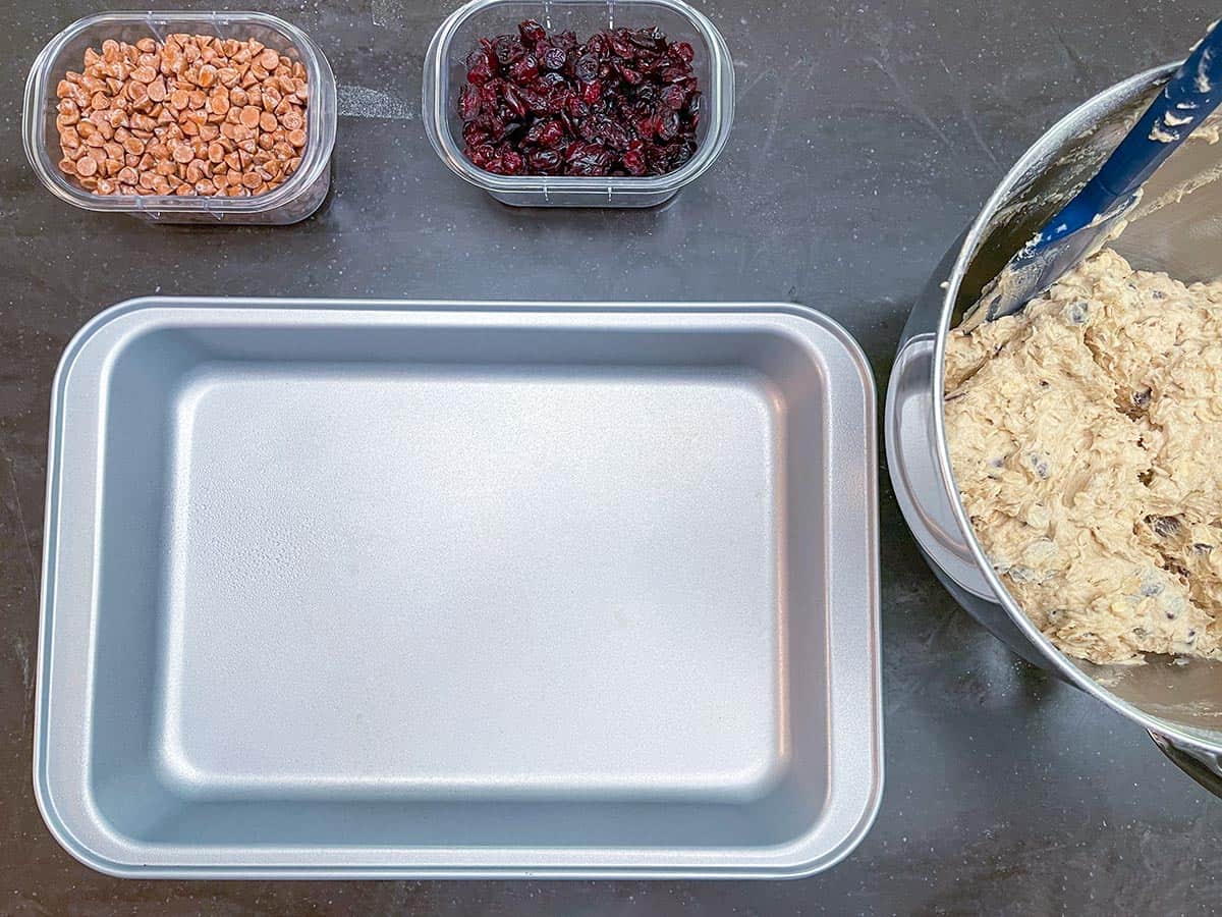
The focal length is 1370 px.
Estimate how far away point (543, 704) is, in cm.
58.6
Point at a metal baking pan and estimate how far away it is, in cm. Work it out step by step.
Pixel: (462, 592)
Opposite edges: (47, 592), (878, 592)
Size in pixels = 878 - 47 = 831 px
Physical size ≈ 35.6 cm
Distance from the camera = focal length × physical size / size in pixels = 1370 × 35.6 / 831 = 58.7 cm
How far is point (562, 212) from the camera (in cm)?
59.6
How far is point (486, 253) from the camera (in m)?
0.596
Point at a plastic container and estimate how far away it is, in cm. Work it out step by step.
Pixel: (176, 206)
Opposite edges: (26, 91), (332, 140)
Size in pixels = √((332 - 26)² + (140 - 91)²) = 310 px
Physical size ≈ 13.0 cm
Distance from the camera = focal length × physical size / size in pixels = 1370 × 13.0 / 310 = 57.5 cm
